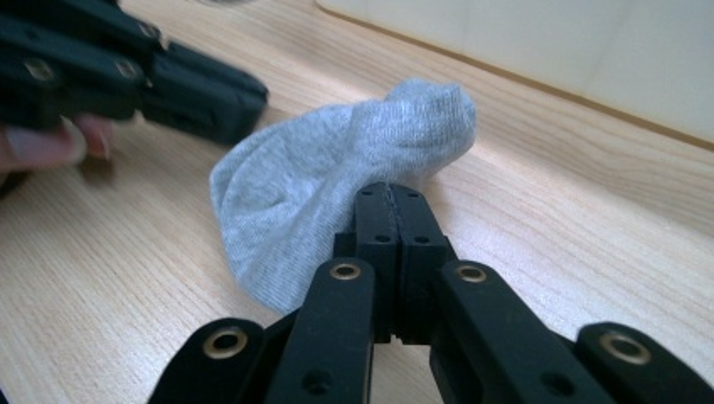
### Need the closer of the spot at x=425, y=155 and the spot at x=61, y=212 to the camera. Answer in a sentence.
The spot at x=425, y=155 is closer.

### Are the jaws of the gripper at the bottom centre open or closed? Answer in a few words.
Closed together

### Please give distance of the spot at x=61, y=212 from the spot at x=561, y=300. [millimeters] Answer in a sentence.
I'd say 198 mm.

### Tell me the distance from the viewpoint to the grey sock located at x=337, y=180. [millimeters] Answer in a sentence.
That's 96 mm.

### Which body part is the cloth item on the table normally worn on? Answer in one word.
Foot

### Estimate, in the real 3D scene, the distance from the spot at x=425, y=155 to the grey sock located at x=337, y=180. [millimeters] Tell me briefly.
Straight line: 23 mm.

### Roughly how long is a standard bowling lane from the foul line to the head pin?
It is about 18 metres, or 60 feet, long.

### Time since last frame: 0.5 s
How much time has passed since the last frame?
0.5 seconds have passed since the last frame.

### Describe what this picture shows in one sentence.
A black gripper is at a bunched grey sock on a light wood-grain surface, with another black gripper and part of a hand at the left.

